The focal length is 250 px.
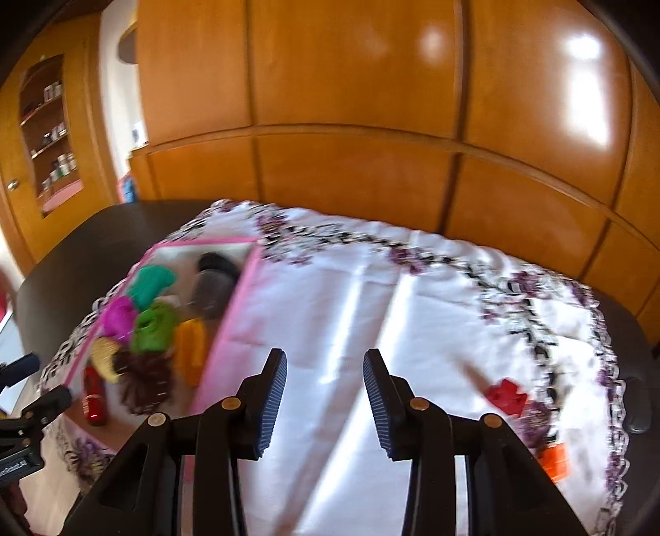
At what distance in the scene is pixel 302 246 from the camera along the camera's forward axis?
363 mm

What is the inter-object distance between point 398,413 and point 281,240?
0.334 m

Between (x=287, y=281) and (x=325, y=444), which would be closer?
(x=325, y=444)

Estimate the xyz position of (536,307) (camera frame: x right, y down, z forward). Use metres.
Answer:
(0.306, 0.028, 0.271)

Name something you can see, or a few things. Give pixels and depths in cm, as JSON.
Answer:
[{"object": "box", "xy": [237, 305], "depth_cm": 24.6}]

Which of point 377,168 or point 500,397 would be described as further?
point 377,168

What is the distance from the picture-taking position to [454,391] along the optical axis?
20.4cm

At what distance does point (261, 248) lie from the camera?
1.193ft

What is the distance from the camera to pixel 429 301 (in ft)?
0.944

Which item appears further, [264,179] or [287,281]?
[264,179]

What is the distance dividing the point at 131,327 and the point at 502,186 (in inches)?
22.68

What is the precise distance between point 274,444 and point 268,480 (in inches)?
1.24

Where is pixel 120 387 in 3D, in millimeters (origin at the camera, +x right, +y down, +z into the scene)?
(-180, 88, 157)

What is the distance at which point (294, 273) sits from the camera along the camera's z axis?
1.044 feet

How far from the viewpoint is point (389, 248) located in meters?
0.360

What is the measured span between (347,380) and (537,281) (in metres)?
0.352

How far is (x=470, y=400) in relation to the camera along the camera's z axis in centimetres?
19.5

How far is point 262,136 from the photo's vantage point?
1.379 ft
